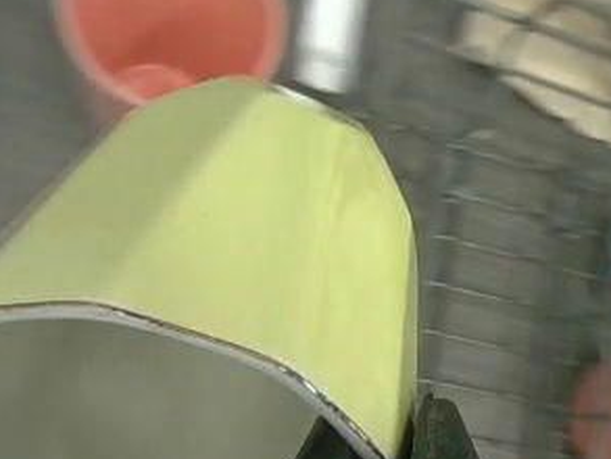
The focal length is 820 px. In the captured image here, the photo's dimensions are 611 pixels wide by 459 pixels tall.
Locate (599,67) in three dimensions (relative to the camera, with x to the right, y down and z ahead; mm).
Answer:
(185, -102, 510)

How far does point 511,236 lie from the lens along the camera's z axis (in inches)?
19.84

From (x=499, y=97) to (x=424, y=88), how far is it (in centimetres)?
5.1

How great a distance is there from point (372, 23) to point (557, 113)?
0.130 meters

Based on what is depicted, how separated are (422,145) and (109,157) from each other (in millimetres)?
377

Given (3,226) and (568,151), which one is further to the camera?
(568,151)

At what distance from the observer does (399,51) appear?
51.2 cm

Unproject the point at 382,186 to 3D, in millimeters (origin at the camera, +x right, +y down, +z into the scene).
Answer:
(15, -8, 160)

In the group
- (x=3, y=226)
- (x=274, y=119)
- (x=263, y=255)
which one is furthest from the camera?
(x=3, y=226)

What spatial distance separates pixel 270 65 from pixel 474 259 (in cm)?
20.2

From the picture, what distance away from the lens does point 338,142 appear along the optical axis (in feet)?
0.525

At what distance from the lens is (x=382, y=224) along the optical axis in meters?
0.152

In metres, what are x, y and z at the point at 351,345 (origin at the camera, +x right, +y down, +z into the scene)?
(0.007, 0.017, 0.120)

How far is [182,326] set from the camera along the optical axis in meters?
0.103

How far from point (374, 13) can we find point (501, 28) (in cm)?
7.8

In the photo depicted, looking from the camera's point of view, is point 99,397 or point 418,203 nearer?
point 99,397

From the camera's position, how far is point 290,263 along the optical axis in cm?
12.3

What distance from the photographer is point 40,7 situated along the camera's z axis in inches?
18.32

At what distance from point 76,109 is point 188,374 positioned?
0.326 m

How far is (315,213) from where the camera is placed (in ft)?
0.450

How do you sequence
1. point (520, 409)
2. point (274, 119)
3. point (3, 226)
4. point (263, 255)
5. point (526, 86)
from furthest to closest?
point (526, 86) > point (520, 409) > point (3, 226) > point (274, 119) > point (263, 255)

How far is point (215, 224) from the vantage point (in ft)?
0.402

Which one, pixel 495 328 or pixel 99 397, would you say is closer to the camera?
pixel 99 397
